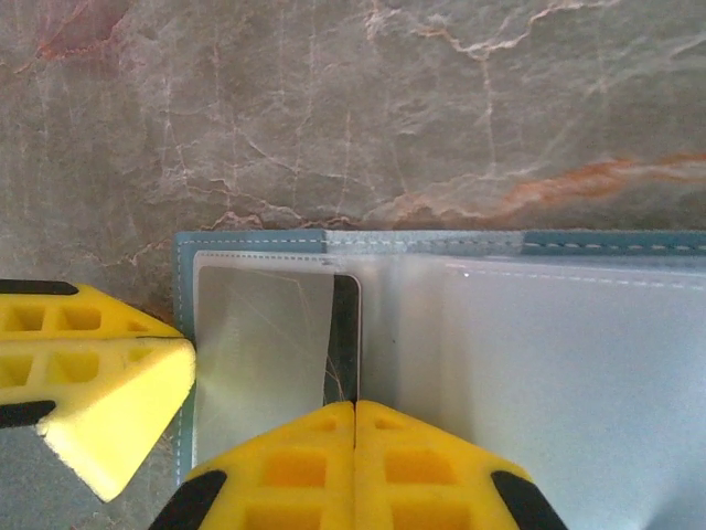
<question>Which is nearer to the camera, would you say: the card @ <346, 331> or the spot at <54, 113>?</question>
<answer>The card @ <346, 331></answer>
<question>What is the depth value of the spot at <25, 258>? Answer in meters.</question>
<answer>~0.188 meters</answer>
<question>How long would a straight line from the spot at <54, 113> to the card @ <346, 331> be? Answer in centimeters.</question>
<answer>~15.5 centimeters</answer>
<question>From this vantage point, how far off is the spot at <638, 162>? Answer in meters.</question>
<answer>~0.071 meters</answer>
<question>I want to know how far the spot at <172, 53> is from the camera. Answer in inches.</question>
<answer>~5.1 inches</answer>
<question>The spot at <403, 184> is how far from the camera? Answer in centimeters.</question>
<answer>~9.3 centimeters</answer>
